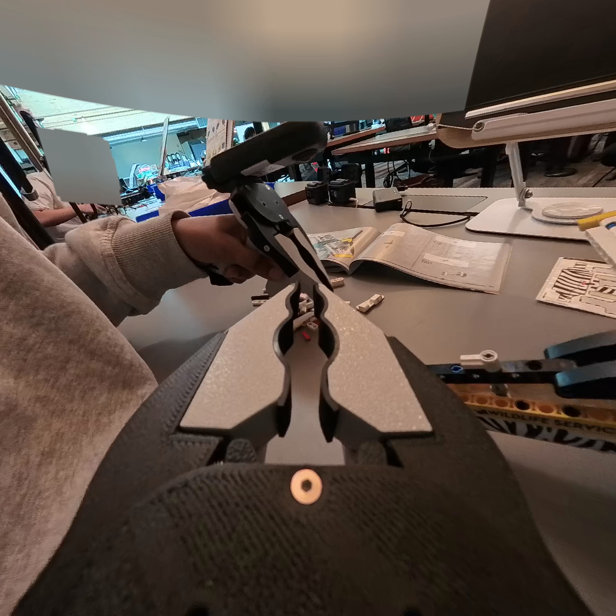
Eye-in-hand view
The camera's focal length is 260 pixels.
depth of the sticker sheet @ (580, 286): 255 millimetres
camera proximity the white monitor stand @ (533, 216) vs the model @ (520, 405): the model
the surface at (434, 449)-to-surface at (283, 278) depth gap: 217 millimetres
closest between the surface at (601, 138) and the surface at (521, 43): the surface at (521, 43)
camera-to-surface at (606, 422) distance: 102 millimetres
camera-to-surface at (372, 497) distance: 48 millimetres
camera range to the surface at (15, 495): 139 millimetres
